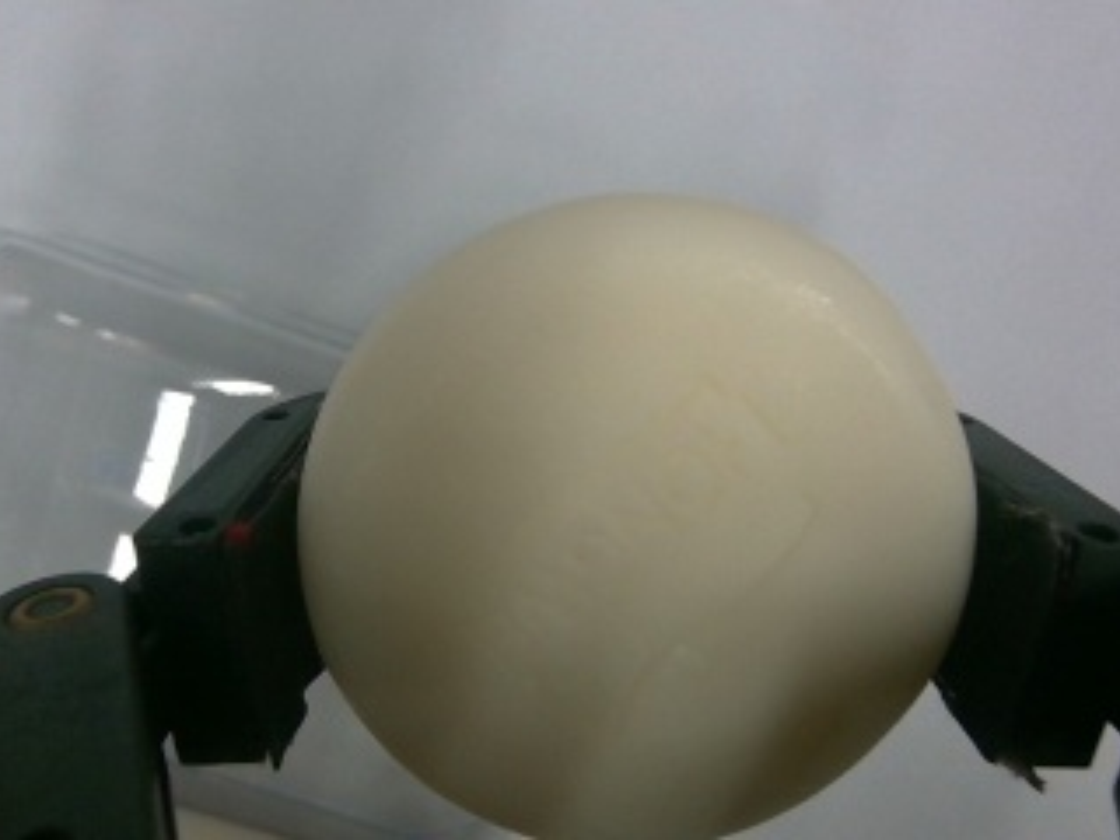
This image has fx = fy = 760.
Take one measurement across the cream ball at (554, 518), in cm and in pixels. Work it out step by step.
Real span: about 6.5 cm
Opposite edges: (302, 518), (971, 518)
Apparent span = 971 - 302 = 669 px
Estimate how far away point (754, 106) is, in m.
0.137
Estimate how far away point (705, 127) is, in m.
0.137
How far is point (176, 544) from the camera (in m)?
0.067
